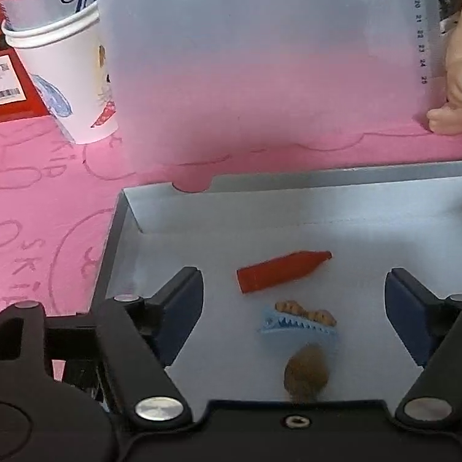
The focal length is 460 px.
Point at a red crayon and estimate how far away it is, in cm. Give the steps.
Position in the image: (283, 272)
Endpoints: (238, 284), (331, 254)
Span in pixels = √((331 − 238)² + (284 − 254)²) = 98 px
Actual span ≈ 4.8 cm
Distance from the camera = focal length × actual span ÷ span in pixels = 460 × 4.8 ÷ 98 = 22.5 cm
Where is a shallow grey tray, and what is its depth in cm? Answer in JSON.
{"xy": [361, 178], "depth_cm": 23.0}
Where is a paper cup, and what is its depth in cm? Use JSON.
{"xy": [66, 80], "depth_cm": 26.5}
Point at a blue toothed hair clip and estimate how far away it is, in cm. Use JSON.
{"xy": [298, 321], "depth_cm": 18.5}
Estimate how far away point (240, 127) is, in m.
0.294
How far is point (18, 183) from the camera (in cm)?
27.7
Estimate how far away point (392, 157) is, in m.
0.288
